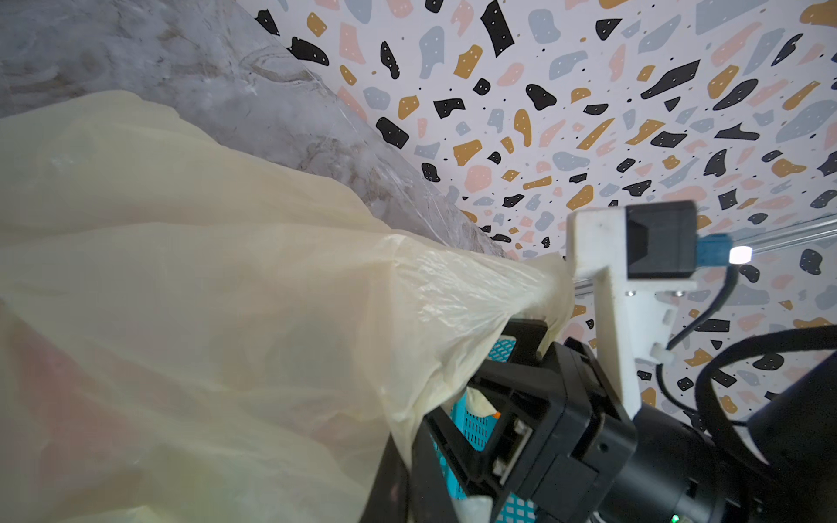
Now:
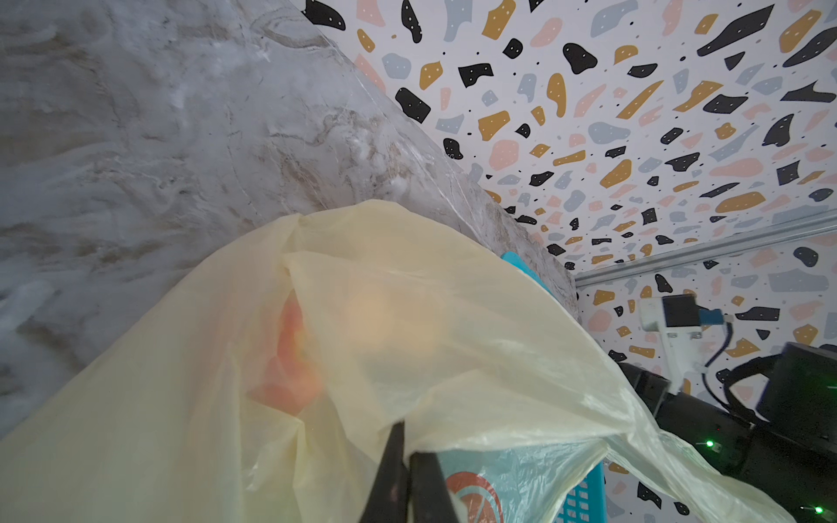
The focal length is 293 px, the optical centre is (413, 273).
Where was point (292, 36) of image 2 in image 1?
[278, 71]
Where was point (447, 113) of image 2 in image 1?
[424, 140]
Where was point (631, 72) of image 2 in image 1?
[586, 110]
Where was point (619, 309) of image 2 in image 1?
[590, 322]
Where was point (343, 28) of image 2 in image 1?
[326, 63]
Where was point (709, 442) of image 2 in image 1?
hidden
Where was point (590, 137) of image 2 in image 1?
[554, 165]
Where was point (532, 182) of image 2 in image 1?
[505, 203]
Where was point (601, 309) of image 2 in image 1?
[574, 321]
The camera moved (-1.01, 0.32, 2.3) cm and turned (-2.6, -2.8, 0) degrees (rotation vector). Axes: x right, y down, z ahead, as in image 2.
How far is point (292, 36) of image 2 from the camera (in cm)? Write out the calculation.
In image 1: (278, 71)
Lens distortion: small, but non-square pixels can throw off triangulation
Depth: about 31.6 cm
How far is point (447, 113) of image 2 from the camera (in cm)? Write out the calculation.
In image 1: (424, 140)
Lens distortion: small, but non-square pixels can throw off triangulation
Depth: about 45.2 cm
